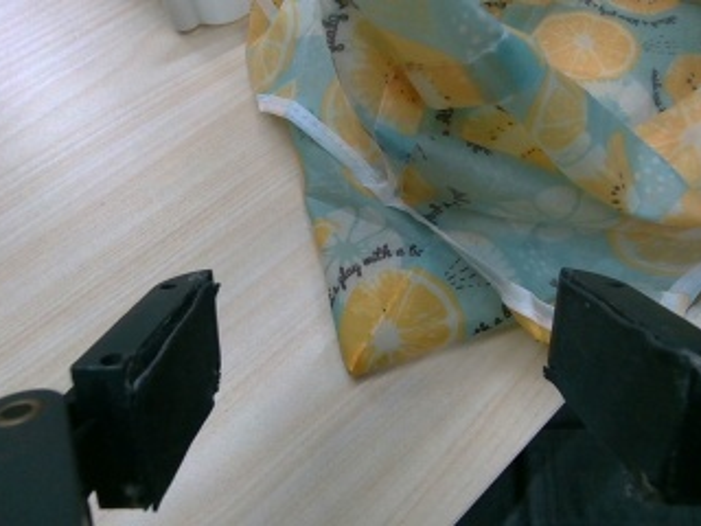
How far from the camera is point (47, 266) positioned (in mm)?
190

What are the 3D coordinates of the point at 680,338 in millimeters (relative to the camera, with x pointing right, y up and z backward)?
(47, -11, -68)

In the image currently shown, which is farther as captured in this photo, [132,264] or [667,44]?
[667,44]

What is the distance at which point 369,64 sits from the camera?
0.465 ft

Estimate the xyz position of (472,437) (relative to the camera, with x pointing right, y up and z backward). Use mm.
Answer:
(41, -58, -158)

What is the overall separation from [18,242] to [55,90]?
3.47 inches

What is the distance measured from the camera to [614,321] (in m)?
0.08

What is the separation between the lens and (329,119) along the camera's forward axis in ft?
0.64

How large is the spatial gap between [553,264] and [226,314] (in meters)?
0.12

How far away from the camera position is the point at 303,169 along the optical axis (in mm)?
202

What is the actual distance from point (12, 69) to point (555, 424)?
301 mm

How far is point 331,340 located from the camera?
0.573 ft

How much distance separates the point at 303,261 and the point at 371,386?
0.183 ft

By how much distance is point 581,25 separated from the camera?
0.740 ft

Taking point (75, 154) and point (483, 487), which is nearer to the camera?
point (483, 487)

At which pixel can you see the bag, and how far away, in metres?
[399,318], 0.165 metres

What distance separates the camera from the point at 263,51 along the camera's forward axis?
0.735 ft

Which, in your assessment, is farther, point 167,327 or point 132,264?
point 132,264
